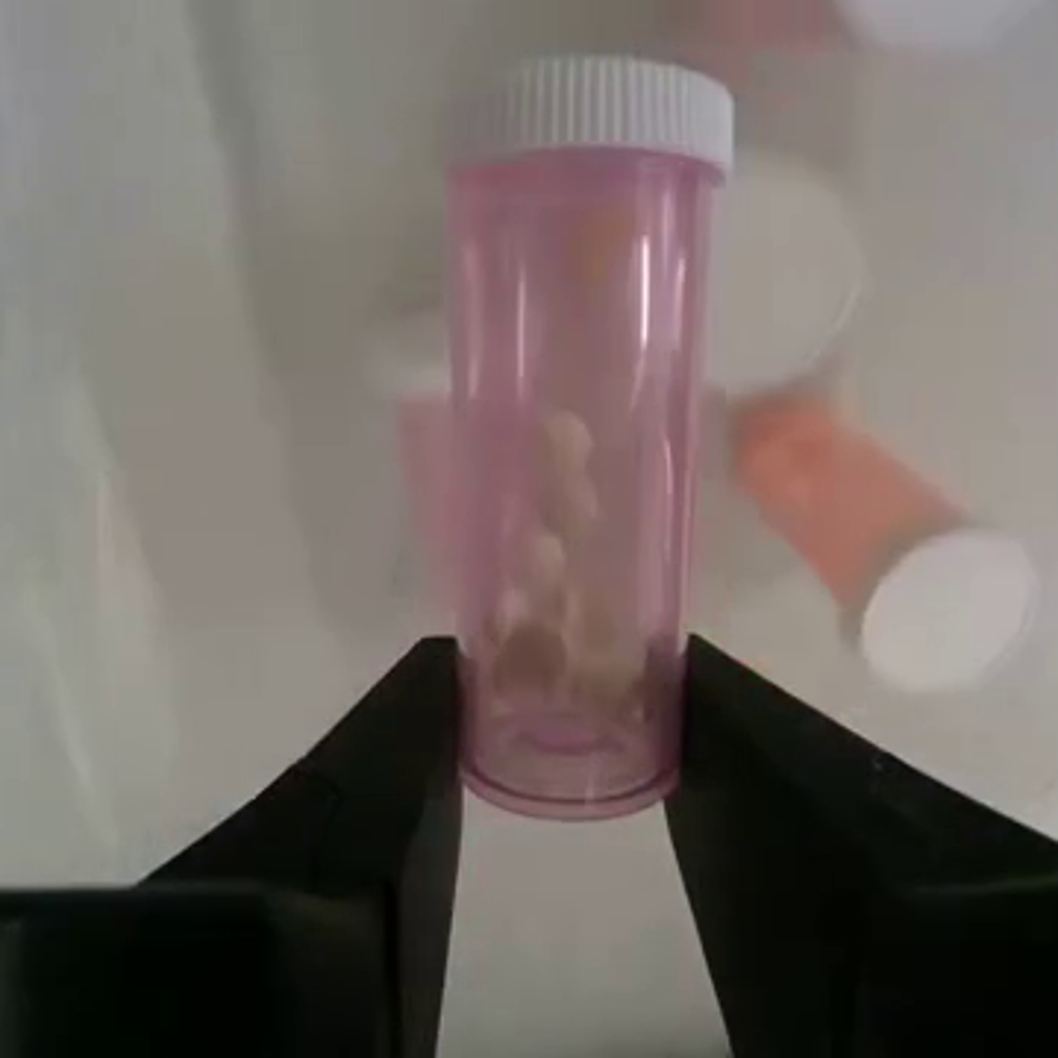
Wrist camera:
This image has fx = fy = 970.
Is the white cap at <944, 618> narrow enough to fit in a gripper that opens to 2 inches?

Yes.

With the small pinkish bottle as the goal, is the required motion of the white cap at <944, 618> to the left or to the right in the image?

left

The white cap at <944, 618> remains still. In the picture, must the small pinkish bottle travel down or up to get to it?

down

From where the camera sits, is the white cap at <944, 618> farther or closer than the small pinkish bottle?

farther

